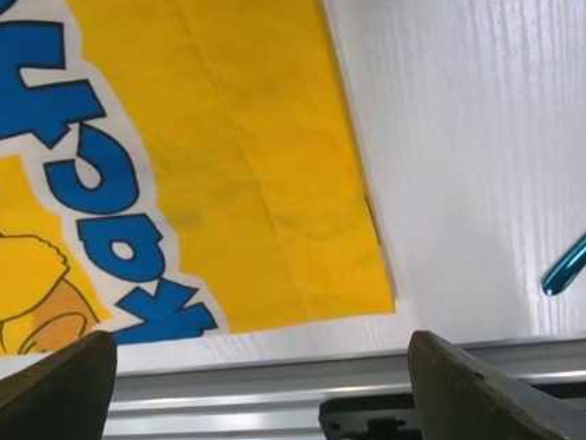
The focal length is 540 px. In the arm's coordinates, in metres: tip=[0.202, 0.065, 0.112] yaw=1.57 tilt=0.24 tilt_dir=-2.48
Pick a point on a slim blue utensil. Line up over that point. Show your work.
Slim blue utensil: at (557, 280)
Spot straight below the gripper: (298, 161)
Error right in the picture ≈ 0.122 m
Error up in the picture ≈ -0.051 m
Picture right, in the arm's axes = (cos(yaw), sin(yaw)) = (cos(1.57), sin(1.57)) = (0.001, 1.000)
Picture up, in the arm's axes = (-sin(yaw), cos(yaw)) = (-1.000, 0.001)
Move = error right * picture right + error up * picture up = 0.122 * (0.001, 1.000) + (-0.051) * (-1.000, 0.001) = (0.051, 0.122) m
Goal = tip + move = (0.202, 0.065) + (0.051, 0.122) = (0.253, 0.187) m
Length of the move = sqrt(0.051^2 + 0.122^2) = 0.132 m
Lined up before moving (within 0.02 m)? 0.132 >= 0.02, so no
